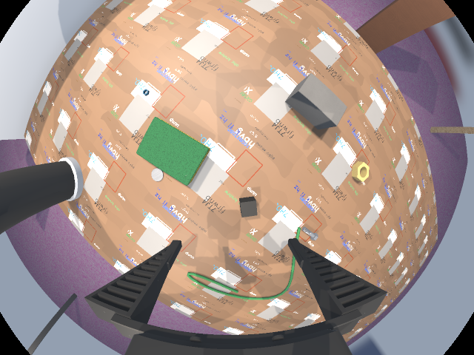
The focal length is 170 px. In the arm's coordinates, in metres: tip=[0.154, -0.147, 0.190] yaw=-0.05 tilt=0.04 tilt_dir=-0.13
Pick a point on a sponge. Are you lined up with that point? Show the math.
Sponge: at (172, 151)
Spot straight below the gripper: (231, 205)
Error right in the image ≈ -0.079 m
Error up in the image ≈ 0.085 m
Image right, in the arm's axes = (cos(yaw), sin(yaw)) = (cos(-0.05), sin(-0.05)) = (0.999, -0.050)
Image up, in the arm's axes = (-sin(yaw), cos(yaw)) = (0.050, 0.999)
Move = error right · image right + error up · image up = -0.079 · (0.999, -0.050) + 0.085 · (0.050, 0.999) = (-0.075, 0.089) m
Goal = tip + move = (0.154, -0.147) + (-0.075, 0.089) = (0.079, -0.058) m
Length of the move = √((-0.075)² + 0.089²) = 0.116 m
Lined up (within 0.02 m)? 0.116 ≥ 0.02, so no
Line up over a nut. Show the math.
Nut: at (363, 172)
Spot straight below the gripper: (231, 205)
Error right in the image ≈ 0.248 m
Error up in the image ≈ 0.049 m
Image right, in the arm's axes = (cos(yaw), sin(yaw)) = (cos(-0.05), sin(-0.05)) = (0.999, -0.050)
Image up, in the arm's axes = (-sin(yaw), cos(yaw)) = (0.050, 0.999)
Move = error right · image right + error up · image up = 0.248 · (0.999, -0.050) + 0.049 · (0.050, 0.999) = (0.250, 0.037) m
Goal = tip + move = (0.154, -0.147) + (0.250, 0.037) = (0.404, -0.110) m
Length of the move = √(0.250² + 0.037²) = 0.253 m
Already lined up (within 0.02 m)? 0.253 ≥ 0.02, so no
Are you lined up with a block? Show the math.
Block: at (248, 206)
Spot straight below the gripper: (231, 205)
Error right in the image ≈ 0.023 m
Error up in the image ≈ 0.004 m
Image right, in the arm's axes = (cos(yaw), sin(yaw)) = (cos(-0.05), sin(-0.05)) = (0.999, -0.050)
Image up, in the arm's axes = (-sin(yaw), cos(yaw)) = (0.050, 0.999)
Move = error right · image right + error up · image up = 0.023 · (0.999, -0.050) + 0.004 · (0.050, 0.999) = (0.023, 0.003) m
Goal = tip + move = (0.154, -0.147) + (0.023, 0.003) = (0.177, -0.144) m
Length of the move = √(0.023² + 0.003²) = 0.023 m
Lined up (within 0.02 m)? 0.023 ≥ 0.02, so no
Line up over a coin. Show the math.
Coin: at (157, 174)
Spot straight below the gripper: (231, 205)
Error right in the image ≈ -0.116 m
Error up in the image ≈ 0.050 m
Image right, in the arm's axes = (cos(yaw), sin(yaw)) = (cos(-0.05), sin(-0.05)) = (0.999, -0.050)
Image up, in the arm's axes = (-sin(yaw), cos(yaw)) = (0.050, 0.999)
Move = error right · image right + error up · image up = -0.116 · (0.999, -0.050) + 0.050 · (0.050, 0.999) = (-0.113, 0.056) m
Goal = tip + move = (0.154, -0.147) + (-0.113, 0.056) = (0.041, -0.091) m
Length of the move = √((-0.113)² + 0.056²) = 0.126 m
Already lined up (within 0.02 m)? 0.126 ≥ 0.02, so no
